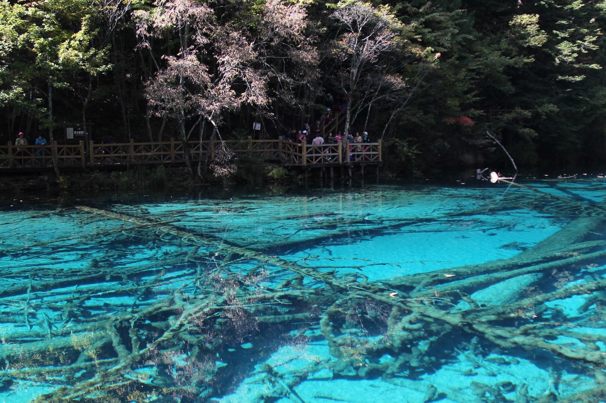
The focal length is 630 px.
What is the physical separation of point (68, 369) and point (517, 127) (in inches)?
1078

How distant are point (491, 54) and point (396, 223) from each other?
16.0 m

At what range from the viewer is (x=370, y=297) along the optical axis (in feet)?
28.1

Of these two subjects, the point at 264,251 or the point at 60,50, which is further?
the point at 60,50

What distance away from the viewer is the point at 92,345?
273 inches

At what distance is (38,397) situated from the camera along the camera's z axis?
569cm

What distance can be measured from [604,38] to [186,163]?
2752 centimetres

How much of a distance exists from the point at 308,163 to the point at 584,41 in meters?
18.6

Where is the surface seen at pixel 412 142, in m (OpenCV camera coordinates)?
(4.70, -2.52, 26.90)

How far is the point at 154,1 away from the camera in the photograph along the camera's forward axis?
2093 cm

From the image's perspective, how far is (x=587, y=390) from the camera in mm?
5572

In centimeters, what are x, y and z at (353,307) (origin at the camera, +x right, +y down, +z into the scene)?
(66, 139, 812)

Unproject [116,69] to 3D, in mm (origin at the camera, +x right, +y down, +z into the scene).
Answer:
(-6743, -4770, 23133)

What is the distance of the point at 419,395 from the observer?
566cm

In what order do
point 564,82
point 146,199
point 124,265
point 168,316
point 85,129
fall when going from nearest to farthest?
1. point 168,316
2. point 124,265
3. point 146,199
4. point 85,129
5. point 564,82

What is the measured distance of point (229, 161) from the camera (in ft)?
73.0

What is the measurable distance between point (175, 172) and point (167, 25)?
5212 millimetres

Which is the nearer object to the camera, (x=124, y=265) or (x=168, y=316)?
(x=168, y=316)

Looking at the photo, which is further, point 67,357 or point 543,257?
point 543,257

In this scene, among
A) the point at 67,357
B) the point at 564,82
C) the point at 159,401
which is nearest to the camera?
the point at 159,401

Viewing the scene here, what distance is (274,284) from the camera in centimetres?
935

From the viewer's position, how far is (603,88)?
1297 inches

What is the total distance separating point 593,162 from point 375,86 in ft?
63.5
